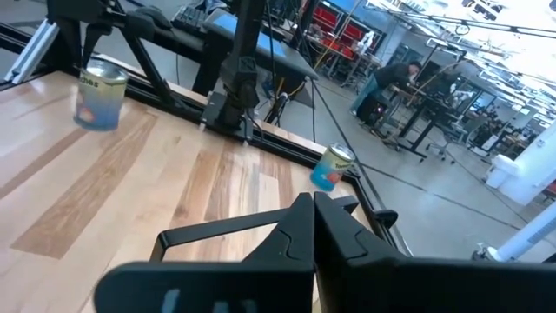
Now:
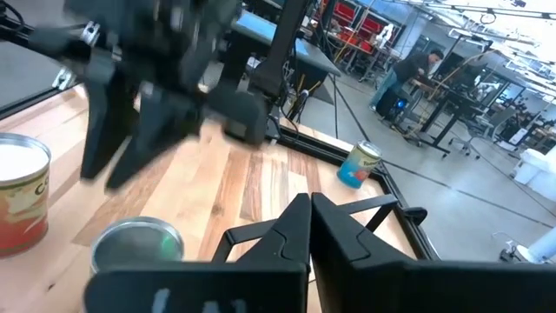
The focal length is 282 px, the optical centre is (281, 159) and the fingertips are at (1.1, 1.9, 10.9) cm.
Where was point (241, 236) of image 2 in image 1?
[178, 238]
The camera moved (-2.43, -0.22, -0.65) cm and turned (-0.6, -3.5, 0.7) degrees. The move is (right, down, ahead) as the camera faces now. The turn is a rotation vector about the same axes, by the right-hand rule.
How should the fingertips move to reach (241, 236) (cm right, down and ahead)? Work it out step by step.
Same point in image 1: (178, 238)
Lens distortion: small
Corrected for the turn = (178, 238) rotated by (0.6, 3.5, -0.7) degrees = (198, 234)
Shift in x = 198 - 241 = -43 px
Pixels from centre = 198 - 281 = -83 px
Depth = (focal length * move right - pixels from centre * move ahead) / shift = (282 * (-2.43) - (-83) * (-0.65)) / (-43) = (-685.26 - 53.95) / (-43) = -739.21 / (-43) = 17.2 cm
Right of the camera = (x - centre x) * depth / focal length = (241 - 281) * 17.2 / 282 = -2.4 cm
Down from the camera = (y - centre y) * depth / focal length = (236 - 159) * 17.2 / 282 = 4.7 cm
Offset = (right, down, depth) - fingertips = (-2.4, 4.7, 17.2) - (1.1, 1.9, 10.9) = (-3.5, 2.8, 6.3) cm
Between the fingers? no
